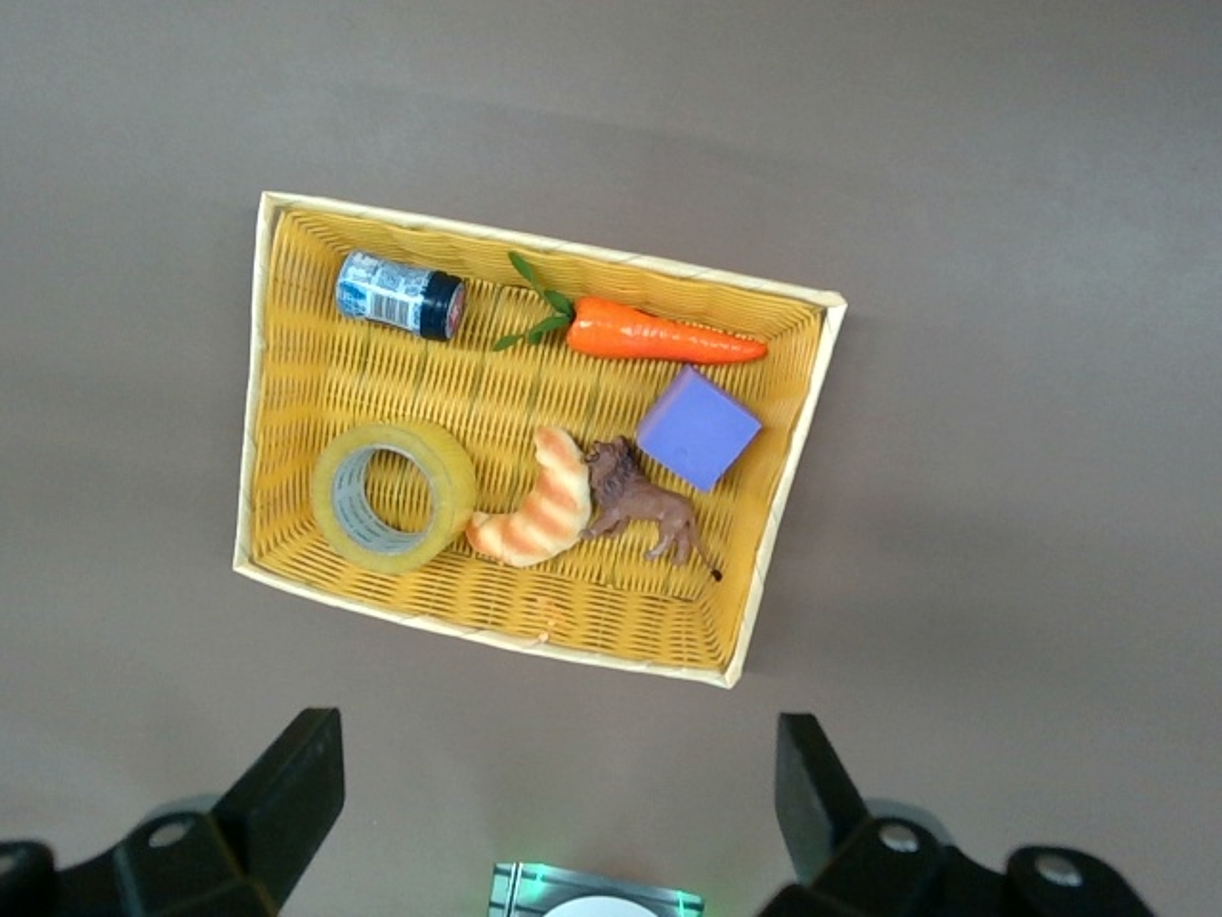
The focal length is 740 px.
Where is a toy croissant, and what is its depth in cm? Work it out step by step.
Pixel: (537, 512)
Edges: (502, 560), (581, 452)
Apparent span = sqrt((581 - 502)^2 + (560 - 452)^2) = 134 px
Real span ≈ 10.5 cm
Depth = focal length * real span / apparent span = 740 * 10.5 / 134 = 58.0 cm
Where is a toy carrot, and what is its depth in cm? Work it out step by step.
Pixel: (661, 339)
Edges: (552, 309), (767, 348)
Apparent span = sqrt((767 - 552)^2 + (348 - 309)^2) = 219 px
Real span ≈ 15.8 cm
Depth = focal length * real span / apparent span = 740 * 15.8 / 219 = 53.4 cm
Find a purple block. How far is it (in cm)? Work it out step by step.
Pixel: (697, 428)
Edges: (657, 399), (733, 459)
Apparent span = sqrt((733 - 657)^2 + (459 - 399)^2) = 97 px
Real span ≈ 6.7 cm
Depth = focal length * real span / apparent span = 740 * 6.7 / 97 = 51.1 cm
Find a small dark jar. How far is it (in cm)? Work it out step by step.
Pixel: (400, 295)
Edges: (391, 328), (408, 265)
Apparent span = sqrt((408 - 391)^2 + (328 - 265)^2) = 65 px
Real span ≈ 4.5 cm
Depth = focal length * real span / apparent span = 740 * 4.5 / 65 = 51.2 cm
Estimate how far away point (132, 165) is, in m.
0.55
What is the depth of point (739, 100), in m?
0.52
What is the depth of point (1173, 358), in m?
0.54
